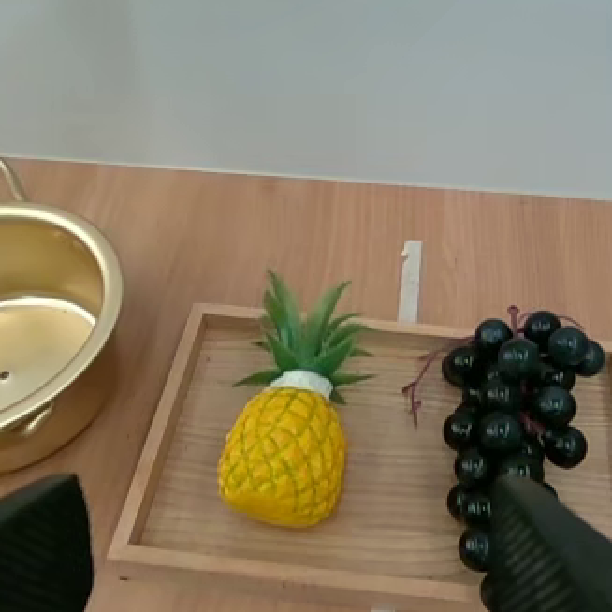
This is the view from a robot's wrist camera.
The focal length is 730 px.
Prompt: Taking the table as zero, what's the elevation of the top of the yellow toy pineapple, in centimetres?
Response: 6.6

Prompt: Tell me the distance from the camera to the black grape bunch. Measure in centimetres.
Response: 36.6

